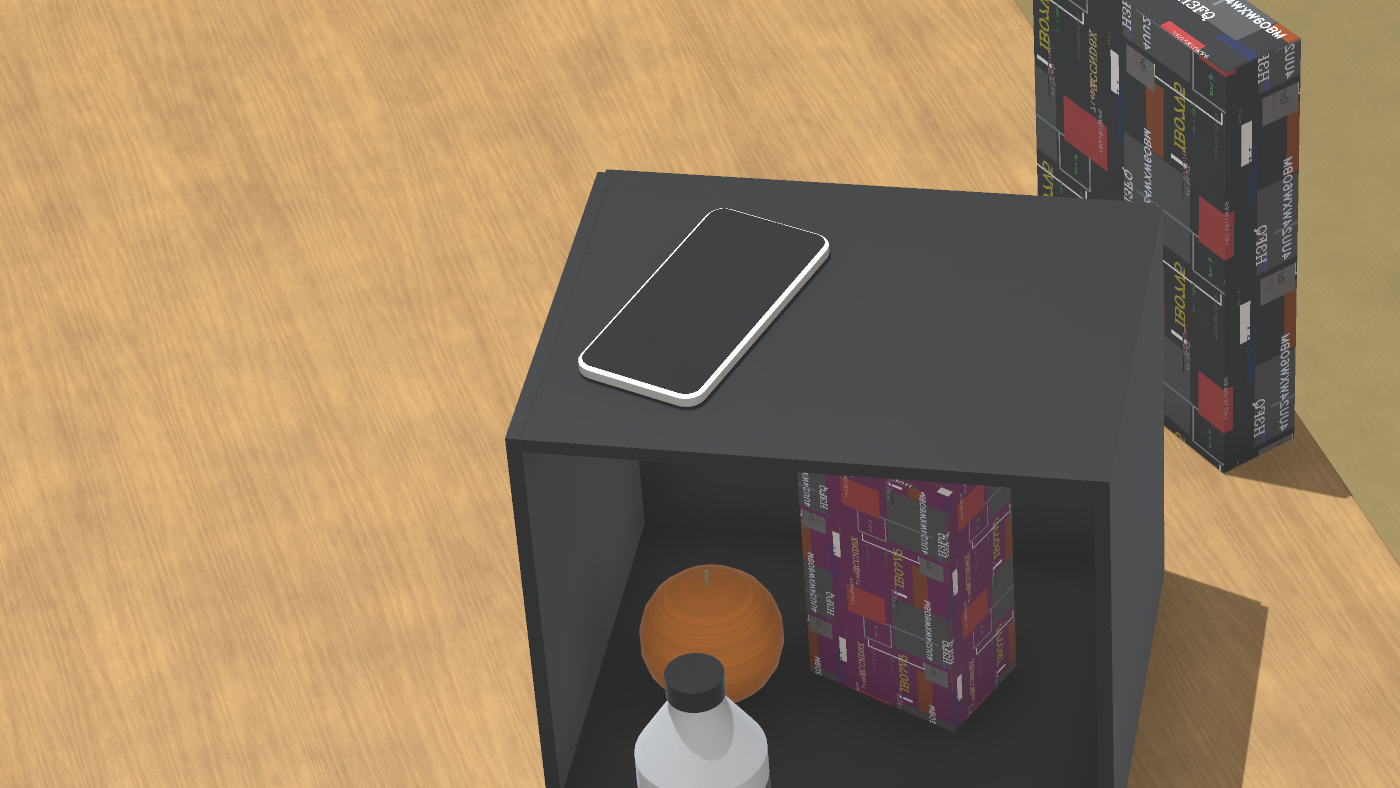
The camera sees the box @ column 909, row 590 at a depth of 250 centimetres.
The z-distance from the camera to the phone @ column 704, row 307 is 244 centimetres.
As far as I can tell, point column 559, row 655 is 250 centimetres from the camera.
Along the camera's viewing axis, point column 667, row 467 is 267 centimetres out.
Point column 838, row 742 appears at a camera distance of 255 centimetres.
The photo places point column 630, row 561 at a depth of 267 centimetres.
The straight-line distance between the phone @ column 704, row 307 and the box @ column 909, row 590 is 19 centimetres.
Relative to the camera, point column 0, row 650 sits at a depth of 266 centimetres.
